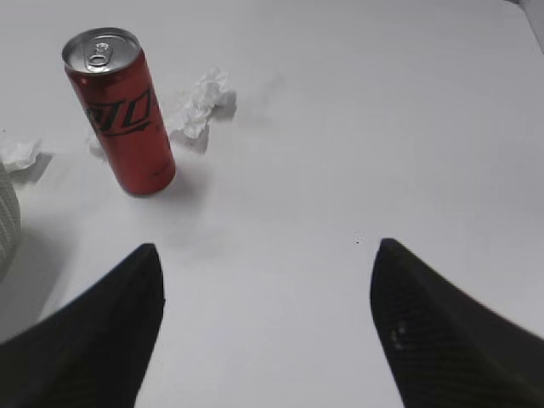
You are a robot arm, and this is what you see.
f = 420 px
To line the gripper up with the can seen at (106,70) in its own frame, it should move 0.105 metres to the left and 0.029 metres up.
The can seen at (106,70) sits 0.219 metres from the gripper's fingertips.
